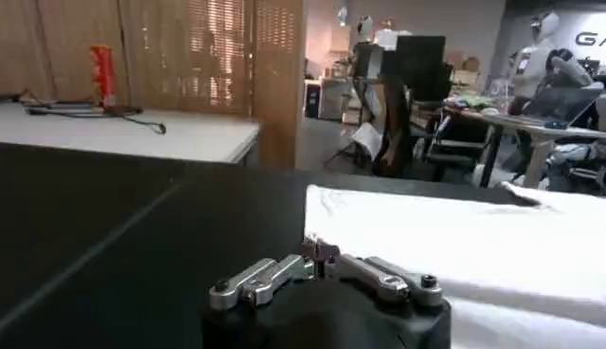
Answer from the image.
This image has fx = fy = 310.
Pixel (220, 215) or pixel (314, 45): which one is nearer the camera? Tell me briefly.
Pretty sure it's pixel (220, 215).
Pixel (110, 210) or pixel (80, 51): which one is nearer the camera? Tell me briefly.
Pretty sure it's pixel (110, 210).
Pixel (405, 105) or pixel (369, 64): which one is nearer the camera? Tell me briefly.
Pretty sure it's pixel (405, 105).
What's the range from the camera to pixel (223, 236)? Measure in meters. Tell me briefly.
Roughly 0.35m.
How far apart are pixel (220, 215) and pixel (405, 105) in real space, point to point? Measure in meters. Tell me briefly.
About 1.38m apart.
